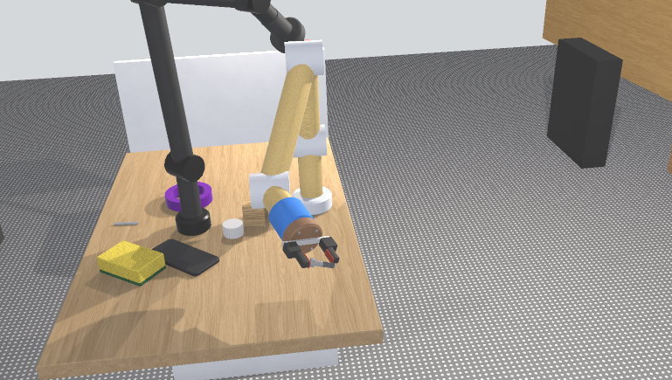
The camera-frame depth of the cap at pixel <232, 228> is 4 feet.
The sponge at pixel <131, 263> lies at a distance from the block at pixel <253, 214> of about 1 foot.
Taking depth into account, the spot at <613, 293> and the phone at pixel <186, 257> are 7 feet apart.
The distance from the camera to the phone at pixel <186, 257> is 4 feet.
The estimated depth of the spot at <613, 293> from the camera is 9 feet.
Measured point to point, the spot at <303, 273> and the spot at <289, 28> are 2 feet apart.
